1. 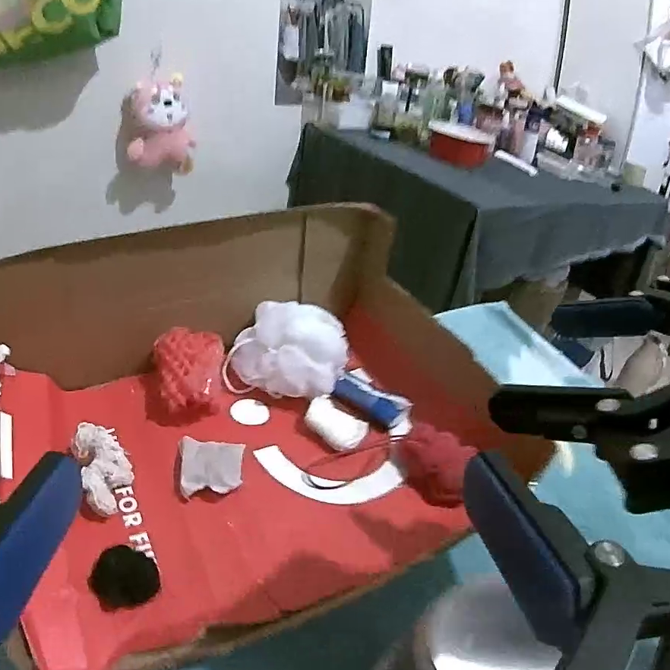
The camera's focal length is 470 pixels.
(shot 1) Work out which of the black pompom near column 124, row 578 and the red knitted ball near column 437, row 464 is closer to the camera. black pompom
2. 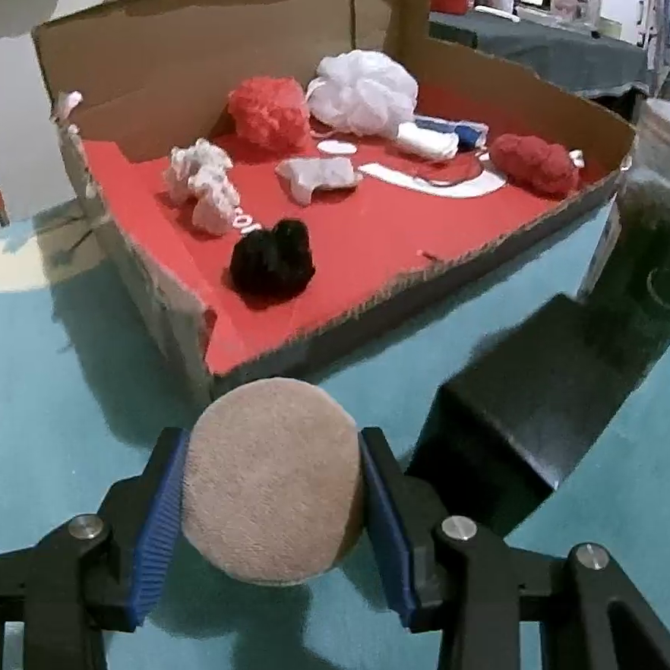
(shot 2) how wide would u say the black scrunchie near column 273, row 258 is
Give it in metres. 0.04
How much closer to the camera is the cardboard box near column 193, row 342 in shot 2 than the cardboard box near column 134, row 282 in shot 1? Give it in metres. 0.21
